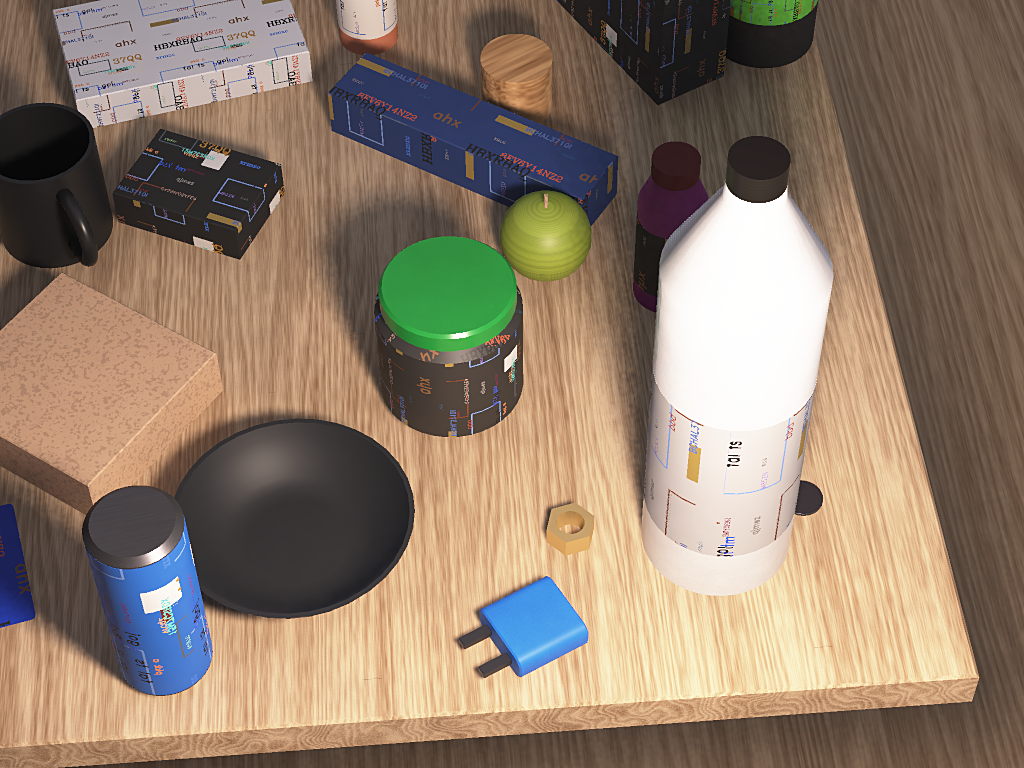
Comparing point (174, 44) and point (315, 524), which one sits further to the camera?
point (174, 44)

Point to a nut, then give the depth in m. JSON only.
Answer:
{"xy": [570, 518], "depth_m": 1.248}

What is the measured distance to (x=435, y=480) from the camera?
1.275 meters

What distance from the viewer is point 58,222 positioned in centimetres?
135.7

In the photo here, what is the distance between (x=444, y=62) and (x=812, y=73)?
263mm

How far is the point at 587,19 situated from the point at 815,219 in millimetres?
240

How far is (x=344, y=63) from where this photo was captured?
1.511m

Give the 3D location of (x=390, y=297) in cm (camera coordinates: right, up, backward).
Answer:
(-7.2, 5.1, -124.0)

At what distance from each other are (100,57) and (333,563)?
0.452 m

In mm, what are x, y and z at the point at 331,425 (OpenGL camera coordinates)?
(-108, -25, -1261)

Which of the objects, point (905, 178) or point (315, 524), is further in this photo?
point (905, 178)

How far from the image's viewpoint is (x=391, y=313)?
1233 millimetres

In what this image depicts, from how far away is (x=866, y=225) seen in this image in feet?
7.728

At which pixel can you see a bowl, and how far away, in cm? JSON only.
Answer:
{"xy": [295, 517], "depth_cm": 125.3}

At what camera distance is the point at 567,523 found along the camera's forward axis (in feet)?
4.108

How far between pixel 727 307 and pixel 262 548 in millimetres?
350

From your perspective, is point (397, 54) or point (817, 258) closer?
point (817, 258)

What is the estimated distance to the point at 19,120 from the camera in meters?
1.376

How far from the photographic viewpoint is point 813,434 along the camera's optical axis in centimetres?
129.5
